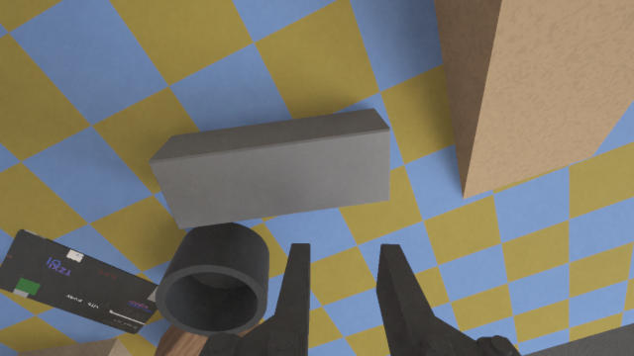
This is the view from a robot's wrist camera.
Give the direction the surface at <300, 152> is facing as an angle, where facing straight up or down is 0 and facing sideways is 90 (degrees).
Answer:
0
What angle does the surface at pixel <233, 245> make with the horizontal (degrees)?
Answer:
88
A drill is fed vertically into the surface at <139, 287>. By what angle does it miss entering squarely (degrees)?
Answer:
0
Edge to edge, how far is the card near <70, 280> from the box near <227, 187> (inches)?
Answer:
2.9
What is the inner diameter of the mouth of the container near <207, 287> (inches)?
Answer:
1.8
